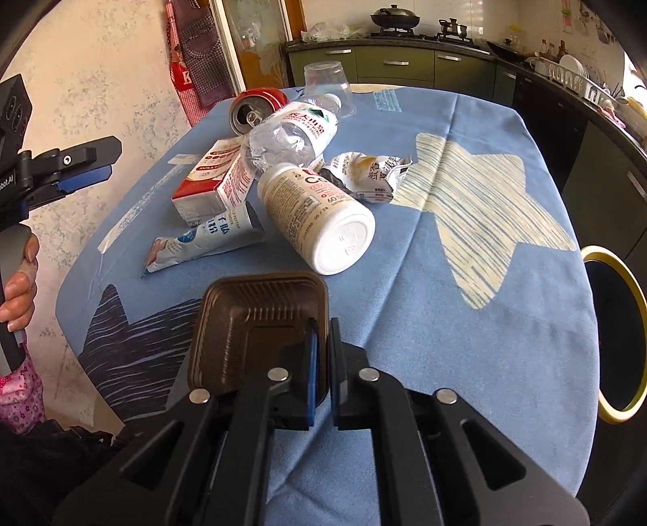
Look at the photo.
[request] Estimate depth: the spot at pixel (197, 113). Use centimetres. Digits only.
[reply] 89.9
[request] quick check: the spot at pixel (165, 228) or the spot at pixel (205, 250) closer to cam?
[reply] spot at pixel (205, 250)
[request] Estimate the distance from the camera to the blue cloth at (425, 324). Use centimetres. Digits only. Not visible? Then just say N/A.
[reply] 12.6
